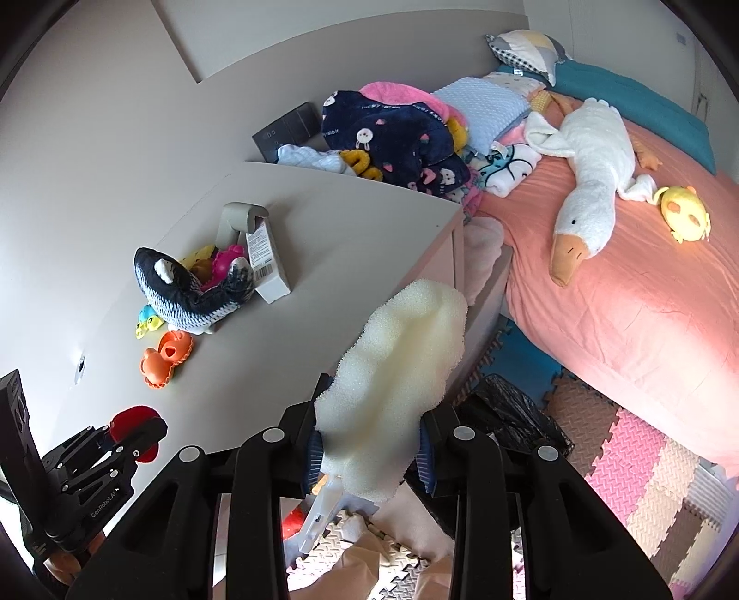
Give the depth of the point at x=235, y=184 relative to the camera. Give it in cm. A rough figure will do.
45 cm.
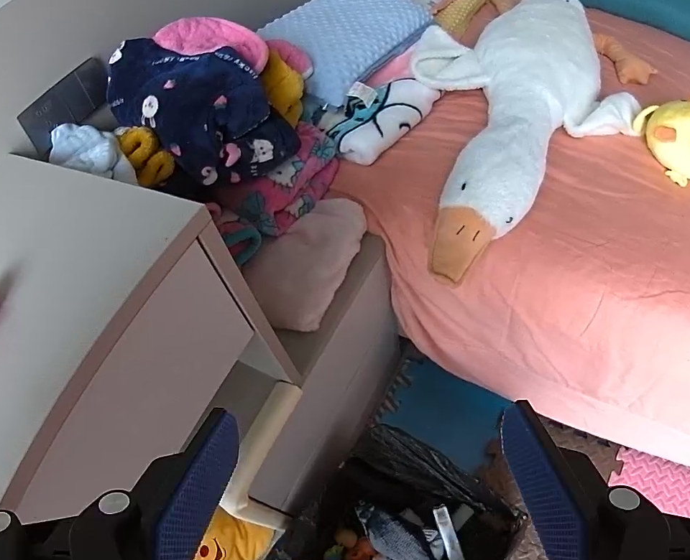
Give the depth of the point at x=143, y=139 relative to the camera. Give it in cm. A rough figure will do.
53 cm.
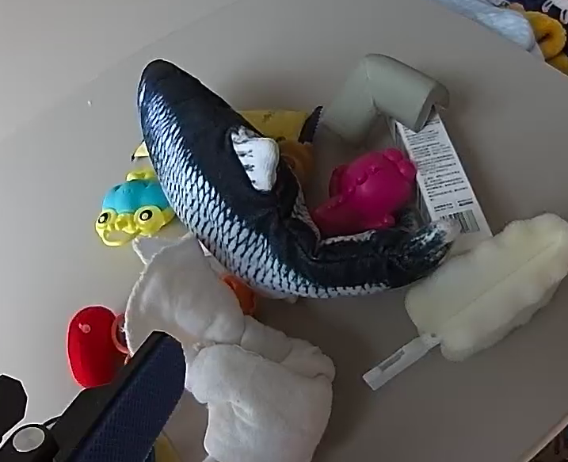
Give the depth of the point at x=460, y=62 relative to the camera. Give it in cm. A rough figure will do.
34 cm.
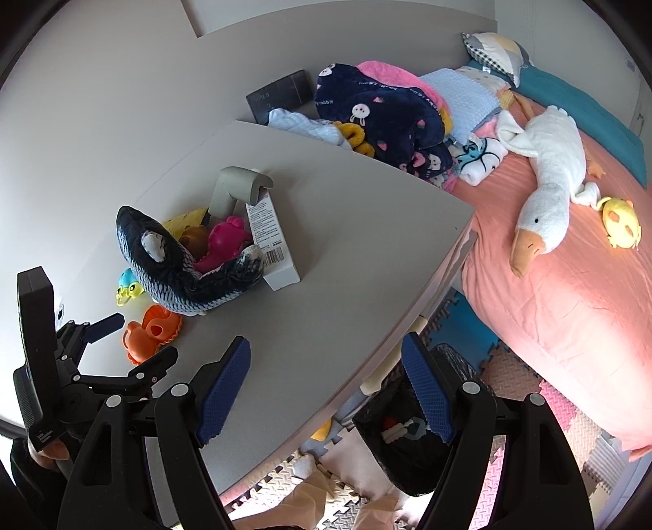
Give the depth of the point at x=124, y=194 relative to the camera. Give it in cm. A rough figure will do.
35 cm.
